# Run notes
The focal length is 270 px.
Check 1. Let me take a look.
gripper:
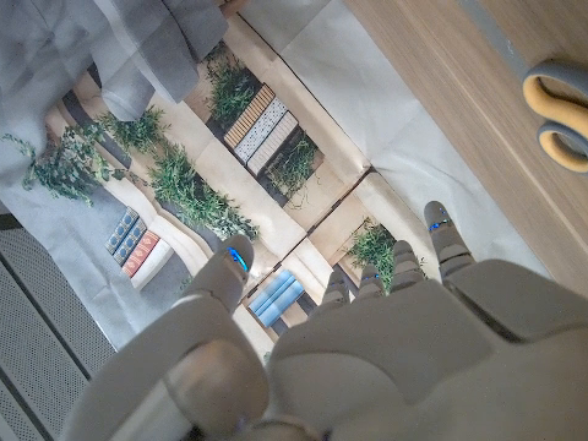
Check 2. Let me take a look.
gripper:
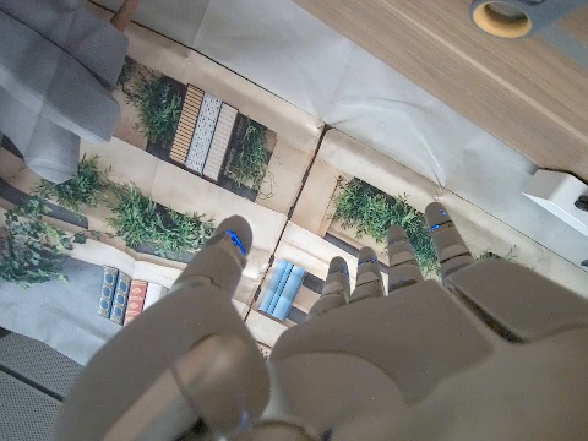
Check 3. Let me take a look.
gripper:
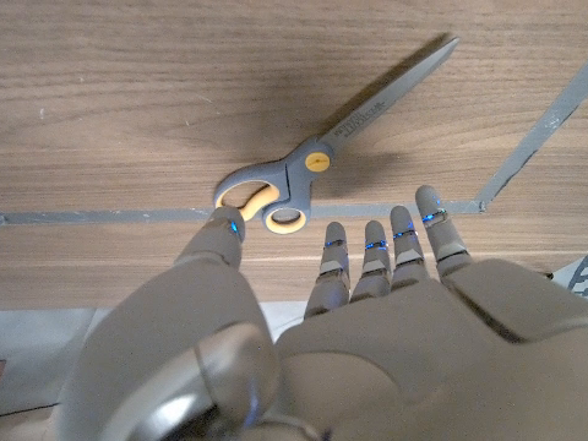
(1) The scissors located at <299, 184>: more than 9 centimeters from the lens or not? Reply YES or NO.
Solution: YES.
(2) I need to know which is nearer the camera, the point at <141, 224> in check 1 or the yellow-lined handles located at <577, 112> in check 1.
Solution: yellow-lined handles located at <577, 112> in check 1
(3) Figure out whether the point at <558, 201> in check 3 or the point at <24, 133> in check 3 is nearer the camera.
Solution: point at <24, 133> in check 3
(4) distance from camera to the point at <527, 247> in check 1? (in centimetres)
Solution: 44.3
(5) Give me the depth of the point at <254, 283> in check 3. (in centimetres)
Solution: 42.2
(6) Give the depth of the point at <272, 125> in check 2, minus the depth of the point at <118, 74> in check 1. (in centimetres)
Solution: -9.1
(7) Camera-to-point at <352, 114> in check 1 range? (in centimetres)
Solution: 48.1
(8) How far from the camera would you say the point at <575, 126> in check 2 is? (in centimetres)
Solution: 27.3
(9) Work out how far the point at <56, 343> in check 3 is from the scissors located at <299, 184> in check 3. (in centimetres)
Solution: 51.7
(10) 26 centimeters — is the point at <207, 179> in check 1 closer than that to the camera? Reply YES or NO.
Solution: NO.
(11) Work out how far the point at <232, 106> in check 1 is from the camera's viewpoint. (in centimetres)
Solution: 52.2
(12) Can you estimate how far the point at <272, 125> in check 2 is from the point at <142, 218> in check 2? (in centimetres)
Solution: 29.7
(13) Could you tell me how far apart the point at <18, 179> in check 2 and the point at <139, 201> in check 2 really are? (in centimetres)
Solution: 21.9
